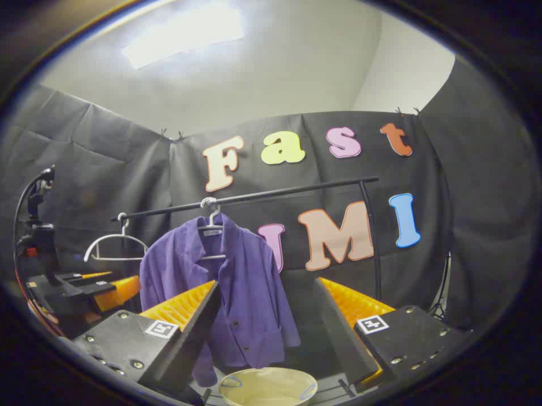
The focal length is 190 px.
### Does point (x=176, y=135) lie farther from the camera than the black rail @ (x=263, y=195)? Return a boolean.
True

